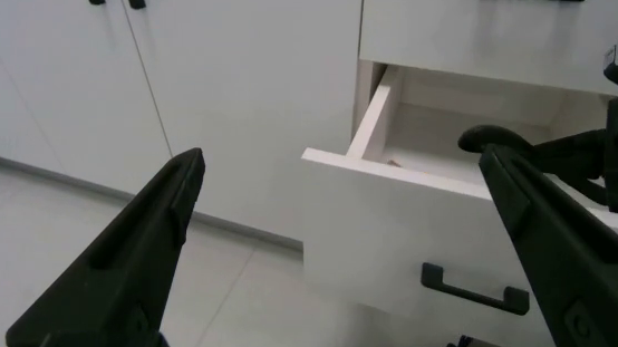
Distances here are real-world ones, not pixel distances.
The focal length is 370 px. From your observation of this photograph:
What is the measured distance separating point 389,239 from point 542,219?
0.252m

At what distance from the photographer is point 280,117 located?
613 millimetres

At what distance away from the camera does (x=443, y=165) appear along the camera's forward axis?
606mm

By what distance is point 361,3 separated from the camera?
459mm

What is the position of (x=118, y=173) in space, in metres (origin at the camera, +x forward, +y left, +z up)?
(0.888, 0.458, -0.001)

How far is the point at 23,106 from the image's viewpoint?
2.832 ft

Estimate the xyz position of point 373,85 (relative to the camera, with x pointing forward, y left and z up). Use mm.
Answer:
(548, -96, 132)

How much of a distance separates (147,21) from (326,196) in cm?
45.9

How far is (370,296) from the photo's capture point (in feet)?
1.374

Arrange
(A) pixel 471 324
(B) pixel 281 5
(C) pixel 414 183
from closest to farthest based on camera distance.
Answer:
(C) pixel 414 183, (A) pixel 471 324, (B) pixel 281 5

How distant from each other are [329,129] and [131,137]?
0.454 m

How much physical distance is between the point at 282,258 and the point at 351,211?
1.929 feet

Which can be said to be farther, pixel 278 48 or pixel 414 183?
pixel 278 48

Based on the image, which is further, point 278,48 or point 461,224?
point 278,48

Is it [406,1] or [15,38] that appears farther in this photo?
[15,38]

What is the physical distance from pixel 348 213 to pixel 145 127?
0.567 m

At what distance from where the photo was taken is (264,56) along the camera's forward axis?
21.80 inches

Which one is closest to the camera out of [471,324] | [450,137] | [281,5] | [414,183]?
[414,183]

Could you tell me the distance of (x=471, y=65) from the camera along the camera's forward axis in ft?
1.512

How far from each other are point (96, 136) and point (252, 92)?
0.450 meters

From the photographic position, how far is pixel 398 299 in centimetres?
40.4

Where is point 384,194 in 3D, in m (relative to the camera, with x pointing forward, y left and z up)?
(0.307, -0.063, -0.018)

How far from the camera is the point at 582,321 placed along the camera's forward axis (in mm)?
80
